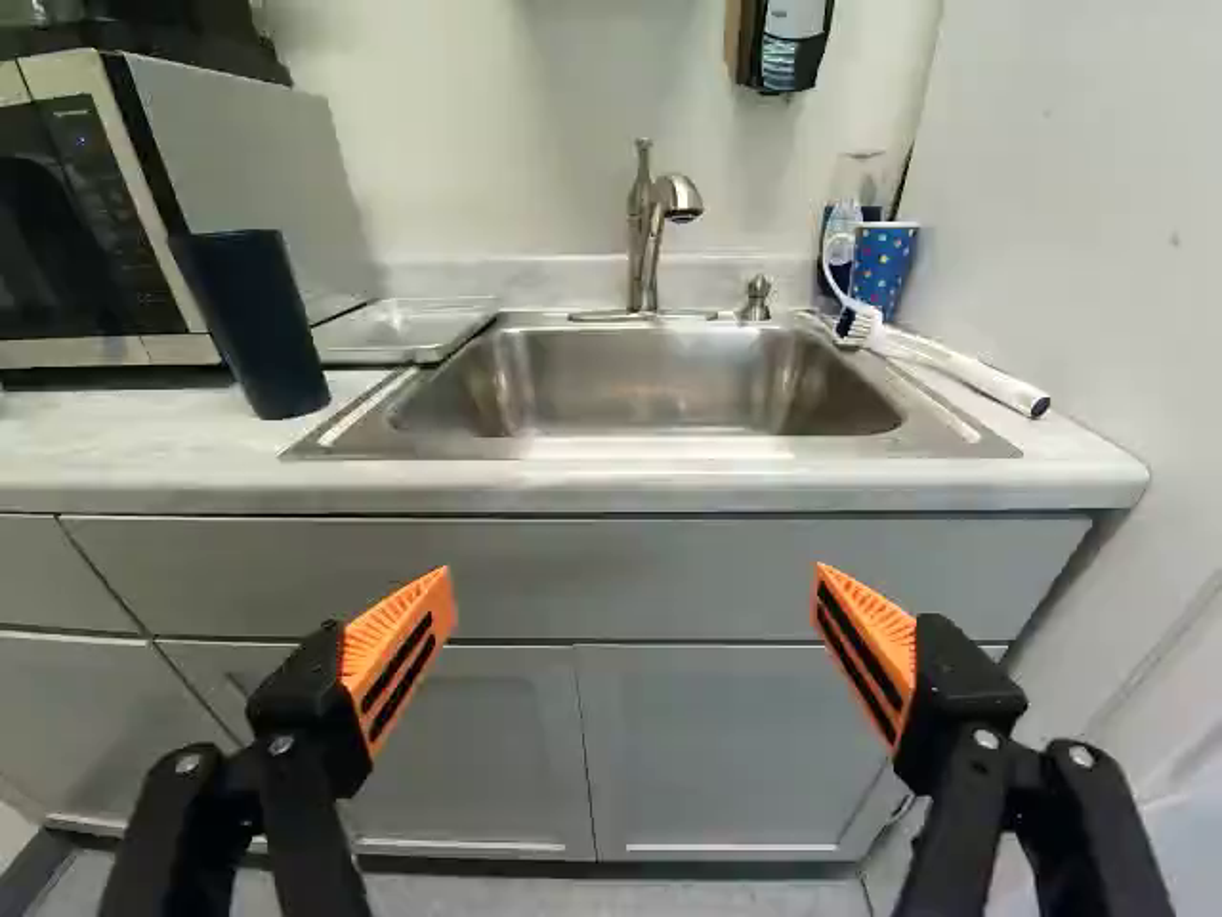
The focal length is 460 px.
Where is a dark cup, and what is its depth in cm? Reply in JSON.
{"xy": [252, 306], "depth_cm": 41.1}
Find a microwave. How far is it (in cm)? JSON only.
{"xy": [134, 153], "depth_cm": 40.6}
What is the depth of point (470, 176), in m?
0.780
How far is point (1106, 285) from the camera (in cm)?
39.0
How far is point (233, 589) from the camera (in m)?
0.427
